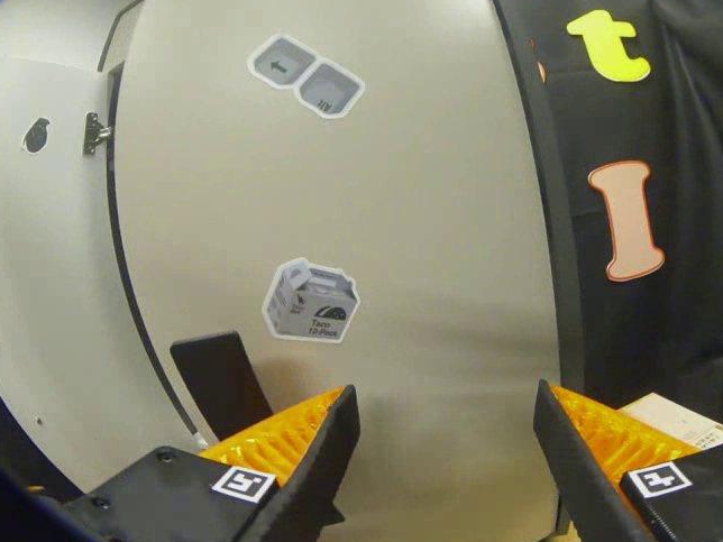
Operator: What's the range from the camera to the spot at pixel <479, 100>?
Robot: Close to 21.2 centimetres.
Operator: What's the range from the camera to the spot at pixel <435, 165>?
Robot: Close to 22.3 centimetres.
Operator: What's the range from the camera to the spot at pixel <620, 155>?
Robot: Close to 60.0 centimetres.
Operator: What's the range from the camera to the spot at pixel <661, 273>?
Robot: Close to 61.8 centimetres.
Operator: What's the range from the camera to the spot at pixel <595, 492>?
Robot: Close to 6.1 centimetres.
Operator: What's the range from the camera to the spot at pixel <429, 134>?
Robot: Close to 21.9 centimetres.
